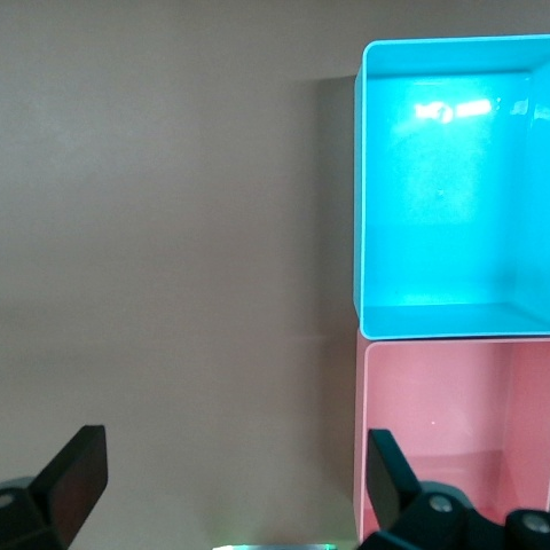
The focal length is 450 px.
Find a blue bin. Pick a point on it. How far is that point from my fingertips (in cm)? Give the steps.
Where the fingertips would meet: pixel (240, 438), depth ≈ 16.4 cm
Blue bin: pixel (474, 125), depth ≈ 55.4 cm
Forward = object depth − fingertip depth = 55.4 − 16.4 = 39.0 cm
Right of the fingertips ≈ 26.9 cm
Down from the fingertips ≈ -25.0 cm
Total distance = √(forward² + right² + down²) = √(39.0² + 26.9² + (-25.0)²) = 53.6 cm
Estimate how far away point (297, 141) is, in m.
0.562
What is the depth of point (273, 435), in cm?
65.3
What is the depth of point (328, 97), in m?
0.550
